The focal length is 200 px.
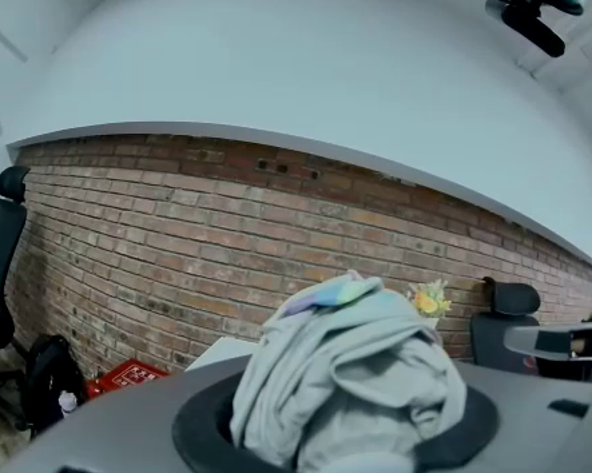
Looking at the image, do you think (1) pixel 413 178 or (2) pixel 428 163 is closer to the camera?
(2) pixel 428 163

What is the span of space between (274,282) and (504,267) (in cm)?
108.4

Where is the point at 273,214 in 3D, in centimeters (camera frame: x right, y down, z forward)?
(-8.2, -7.9, 73.6)

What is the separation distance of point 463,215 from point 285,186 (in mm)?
773

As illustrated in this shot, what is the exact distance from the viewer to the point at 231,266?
71.6 centimetres

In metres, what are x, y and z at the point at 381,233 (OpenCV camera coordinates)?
(0.316, -0.015, 0.709)

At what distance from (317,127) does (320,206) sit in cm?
27.1

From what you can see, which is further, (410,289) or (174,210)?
(174,210)

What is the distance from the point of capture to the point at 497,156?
1.972ft

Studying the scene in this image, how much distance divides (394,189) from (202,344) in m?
0.94

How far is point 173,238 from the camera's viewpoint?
2.438 feet

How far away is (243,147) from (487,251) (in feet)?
3.81

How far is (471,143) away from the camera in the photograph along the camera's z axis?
0.61 meters

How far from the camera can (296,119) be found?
0.63m

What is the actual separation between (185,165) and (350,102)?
67.6cm

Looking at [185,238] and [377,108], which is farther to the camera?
[185,238]

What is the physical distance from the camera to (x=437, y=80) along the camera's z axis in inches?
26.00

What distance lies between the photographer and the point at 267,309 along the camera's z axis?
0.69 meters

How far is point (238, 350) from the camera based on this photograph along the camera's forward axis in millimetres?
592

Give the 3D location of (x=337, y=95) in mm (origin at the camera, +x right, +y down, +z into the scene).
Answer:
(129, -511, 646)

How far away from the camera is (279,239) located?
2.366 ft
